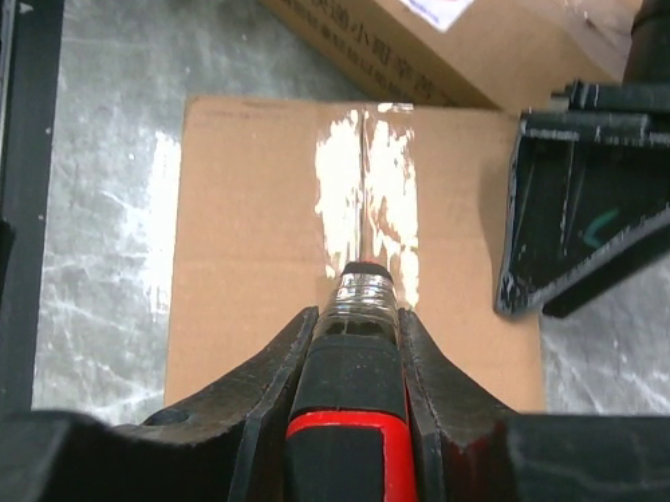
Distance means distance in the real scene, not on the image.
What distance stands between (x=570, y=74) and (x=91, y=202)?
289mm

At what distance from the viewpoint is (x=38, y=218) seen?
33.6 centimetres

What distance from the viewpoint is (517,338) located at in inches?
9.04

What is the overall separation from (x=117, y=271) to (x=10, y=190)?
0.085 m

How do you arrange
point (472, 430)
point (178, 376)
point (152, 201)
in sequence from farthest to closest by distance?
1. point (152, 201)
2. point (178, 376)
3. point (472, 430)

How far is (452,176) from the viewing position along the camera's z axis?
247 mm

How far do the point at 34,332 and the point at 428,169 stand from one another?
0.248m

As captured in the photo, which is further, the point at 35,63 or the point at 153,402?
the point at 35,63

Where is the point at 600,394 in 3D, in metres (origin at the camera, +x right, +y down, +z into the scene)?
(0.173, 0.094, 0.328)

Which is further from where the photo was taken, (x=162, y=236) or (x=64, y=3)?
(x=64, y=3)

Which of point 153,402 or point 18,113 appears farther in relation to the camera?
point 18,113

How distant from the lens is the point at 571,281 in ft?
0.681

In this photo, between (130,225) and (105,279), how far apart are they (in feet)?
0.117

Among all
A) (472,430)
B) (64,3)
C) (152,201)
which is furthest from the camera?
(64,3)

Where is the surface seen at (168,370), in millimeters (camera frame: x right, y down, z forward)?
(-67, 48, 216)

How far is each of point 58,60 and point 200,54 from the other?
9.1 cm

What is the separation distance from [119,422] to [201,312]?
0.134m

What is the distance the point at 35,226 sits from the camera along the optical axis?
0.335m

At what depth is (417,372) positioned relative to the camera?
3.81 inches

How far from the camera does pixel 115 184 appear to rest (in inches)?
13.40

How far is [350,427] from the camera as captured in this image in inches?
3.20

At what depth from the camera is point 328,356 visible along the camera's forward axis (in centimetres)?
10.1

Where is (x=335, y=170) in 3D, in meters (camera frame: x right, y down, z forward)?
(0.001, -0.036, 0.241)
